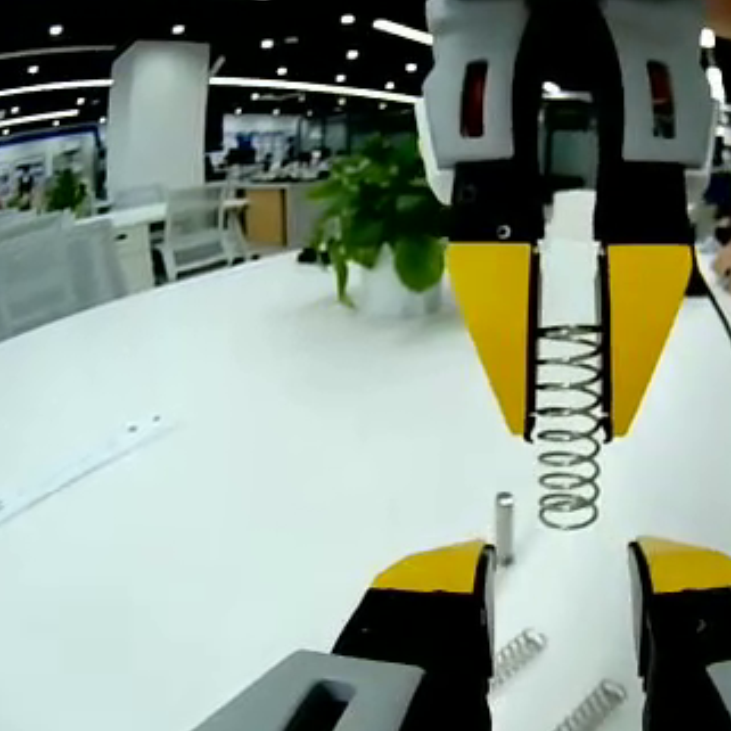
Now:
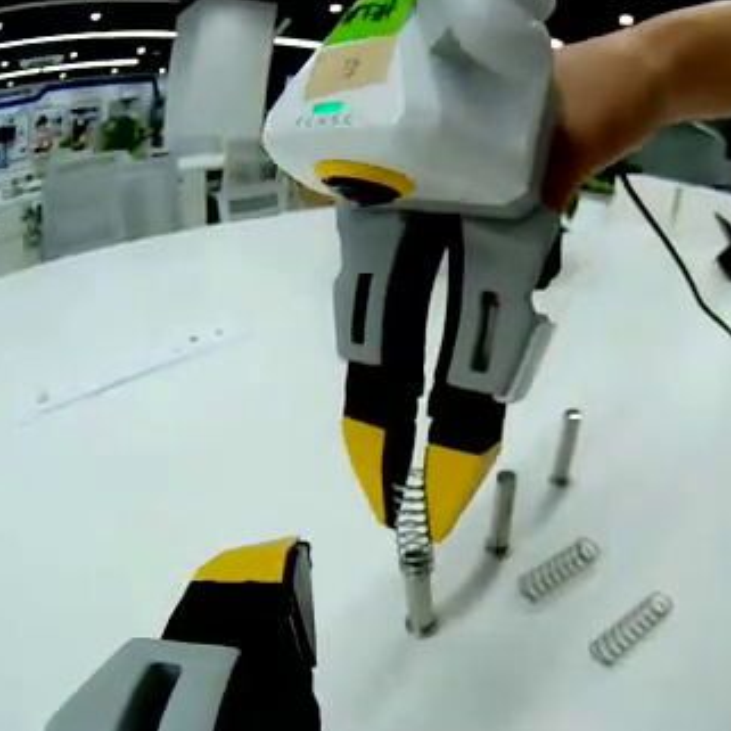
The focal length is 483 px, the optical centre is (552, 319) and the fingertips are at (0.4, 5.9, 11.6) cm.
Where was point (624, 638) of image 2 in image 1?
[579, 727]
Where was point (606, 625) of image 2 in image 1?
[560, 715]
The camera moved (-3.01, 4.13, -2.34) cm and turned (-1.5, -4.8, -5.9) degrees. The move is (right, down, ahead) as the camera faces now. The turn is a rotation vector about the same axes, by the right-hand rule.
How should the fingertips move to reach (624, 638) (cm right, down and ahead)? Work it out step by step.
Match in image 1: (579, 727)
Lens distortion: too large to triangulate
Estimated depth ≈ 21.3 cm
Right of the camera ≈ 3.8 cm
Down from the camera ≈ 16.9 cm
Offset = (right, down, depth) - fingertips = (3.8, 16.9, 21.3) - (0.4, 5.9, 11.6) = (3.4, 11.0, 9.7) cm
Between the fingers? no
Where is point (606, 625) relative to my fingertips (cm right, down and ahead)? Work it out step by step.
Match in image 1: (560, 715)
Lens distortion: too large to triangulate
Estimated depth ≈ 22.4 cm
Right of the camera ≈ 3.0 cm
Down from the camera ≈ 16.7 cm
Offset = (right, down, depth) - fingertips = (3.0, 16.7, 22.4) - (0.4, 5.9, 11.6) = (2.6, 10.8, 10.8) cm
Between the fingers? no
